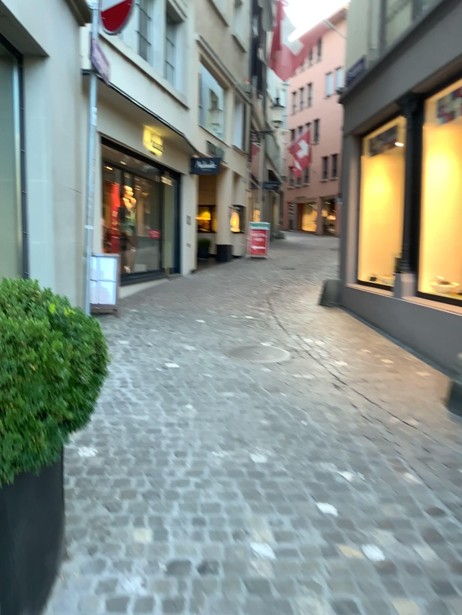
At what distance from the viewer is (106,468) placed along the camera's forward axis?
279cm

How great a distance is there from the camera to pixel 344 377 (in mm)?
4660

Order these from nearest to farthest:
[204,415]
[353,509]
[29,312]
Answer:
[29,312], [353,509], [204,415]

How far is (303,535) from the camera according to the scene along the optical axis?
224 cm

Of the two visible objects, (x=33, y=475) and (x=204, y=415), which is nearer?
(x=33, y=475)

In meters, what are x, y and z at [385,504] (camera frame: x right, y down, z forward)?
(0.77, 1.01, 2.54)

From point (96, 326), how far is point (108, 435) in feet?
5.75

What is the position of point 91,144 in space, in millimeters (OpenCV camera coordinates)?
(-1157, -1309, 4266)

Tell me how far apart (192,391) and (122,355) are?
3.85 ft

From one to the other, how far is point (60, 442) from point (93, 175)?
3.35 meters

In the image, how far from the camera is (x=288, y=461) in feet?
9.70

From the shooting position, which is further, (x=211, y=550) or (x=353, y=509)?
(x=353, y=509)

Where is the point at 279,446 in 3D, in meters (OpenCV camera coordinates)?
(0.30, 0.90, 3.14)

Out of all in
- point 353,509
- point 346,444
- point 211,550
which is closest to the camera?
point 211,550

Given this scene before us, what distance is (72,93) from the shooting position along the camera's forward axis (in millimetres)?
3920

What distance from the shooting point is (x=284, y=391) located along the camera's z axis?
4215 mm

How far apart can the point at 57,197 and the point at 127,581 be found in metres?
2.89

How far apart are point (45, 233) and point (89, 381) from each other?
260cm

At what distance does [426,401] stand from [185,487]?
2321 millimetres

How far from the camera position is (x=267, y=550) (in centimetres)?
213

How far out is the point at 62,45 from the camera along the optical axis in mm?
3771

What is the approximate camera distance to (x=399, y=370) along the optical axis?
4.93m

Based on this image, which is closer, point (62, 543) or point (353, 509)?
point (62, 543)
